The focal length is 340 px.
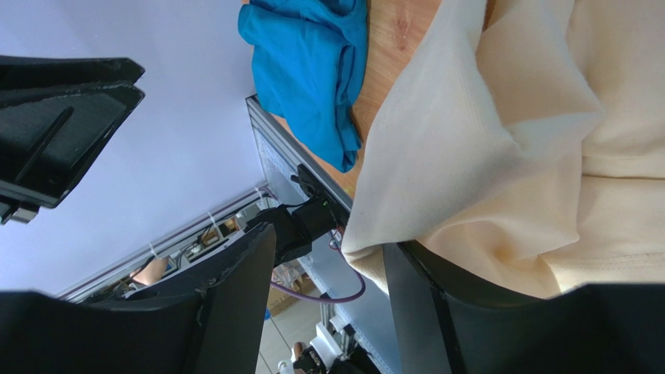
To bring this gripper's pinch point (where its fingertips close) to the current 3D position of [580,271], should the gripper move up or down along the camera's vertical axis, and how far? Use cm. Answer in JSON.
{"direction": "down", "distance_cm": 4.1}

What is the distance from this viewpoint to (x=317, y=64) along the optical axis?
348 millimetres

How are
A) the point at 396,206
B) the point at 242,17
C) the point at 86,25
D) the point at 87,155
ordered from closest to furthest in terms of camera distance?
the point at 396,206 → the point at 87,155 → the point at 242,17 → the point at 86,25

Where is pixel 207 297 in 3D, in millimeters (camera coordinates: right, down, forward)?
(-26, 24, 71)

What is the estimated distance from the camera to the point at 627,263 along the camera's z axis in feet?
0.661

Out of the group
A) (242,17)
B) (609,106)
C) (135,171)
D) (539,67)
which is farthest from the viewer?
(135,171)

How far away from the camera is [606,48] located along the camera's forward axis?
165mm

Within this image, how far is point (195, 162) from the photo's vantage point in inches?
29.70

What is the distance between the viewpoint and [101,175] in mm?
636

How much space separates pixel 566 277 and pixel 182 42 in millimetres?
618

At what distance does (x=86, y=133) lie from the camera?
19.2cm

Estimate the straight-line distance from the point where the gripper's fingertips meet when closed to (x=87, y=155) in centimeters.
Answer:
15.4

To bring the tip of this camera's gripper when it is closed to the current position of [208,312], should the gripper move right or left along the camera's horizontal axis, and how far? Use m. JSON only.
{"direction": "left", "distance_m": 0.025}

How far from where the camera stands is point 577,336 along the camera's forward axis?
1.40 inches

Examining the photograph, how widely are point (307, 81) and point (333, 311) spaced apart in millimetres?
786

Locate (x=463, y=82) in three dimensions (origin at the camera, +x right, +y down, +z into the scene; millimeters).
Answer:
(42, -32, 103)

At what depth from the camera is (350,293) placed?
772 millimetres

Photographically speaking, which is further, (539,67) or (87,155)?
(87,155)

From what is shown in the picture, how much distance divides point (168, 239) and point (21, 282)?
0.285m

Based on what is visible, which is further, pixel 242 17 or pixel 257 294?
pixel 242 17

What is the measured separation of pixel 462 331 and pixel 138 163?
0.736 meters

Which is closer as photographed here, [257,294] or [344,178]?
[257,294]

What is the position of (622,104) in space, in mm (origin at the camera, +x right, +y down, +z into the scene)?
(150, -41, 169)

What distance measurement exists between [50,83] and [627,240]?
354 millimetres

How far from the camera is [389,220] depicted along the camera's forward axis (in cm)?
12.5

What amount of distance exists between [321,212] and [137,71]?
0.391 metres

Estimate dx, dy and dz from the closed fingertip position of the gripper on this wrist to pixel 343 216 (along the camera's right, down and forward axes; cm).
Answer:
(2.7, 3.4, 41.1)
